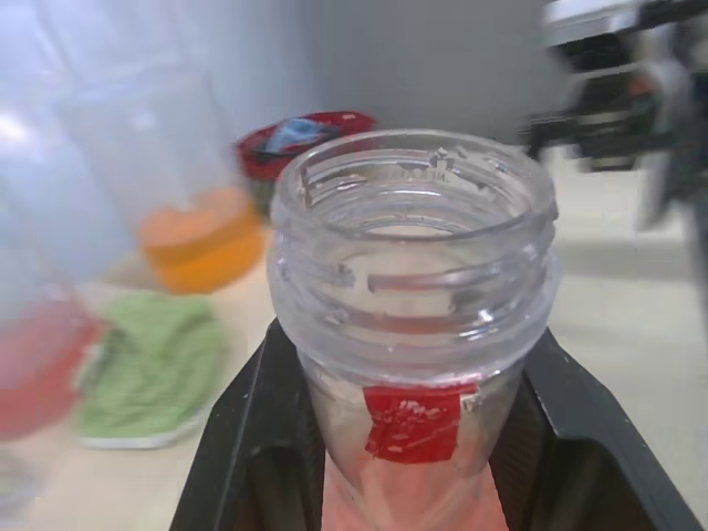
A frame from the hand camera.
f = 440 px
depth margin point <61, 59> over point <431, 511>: 61.9 cm
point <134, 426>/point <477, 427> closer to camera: point <477, 427>
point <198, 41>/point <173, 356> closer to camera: point <173, 356>
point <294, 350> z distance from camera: 6.7 cm
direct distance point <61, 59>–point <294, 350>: 84.8 cm
